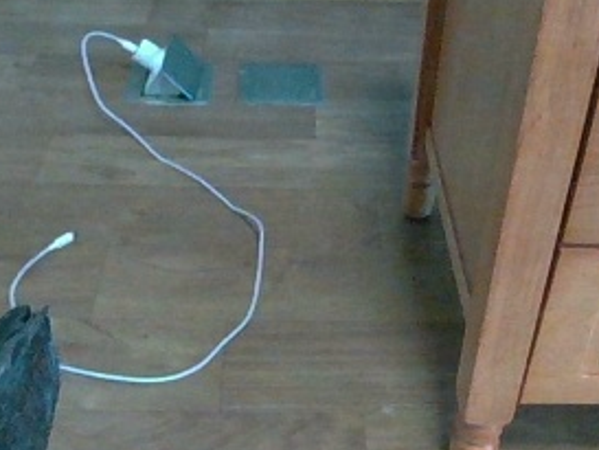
The z-distance from the camera to the spot at pixel (216, 174) is 109 centimetres.
The Euclidean distance from the spot at pixel (488, 165) to the spot at pixel (224, 227) measures 47 centimetres.
Comparing the spot at pixel (42, 3) and the spot at pixel (488, 165), the smaller distance from the camera belongs to the spot at pixel (488, 165).
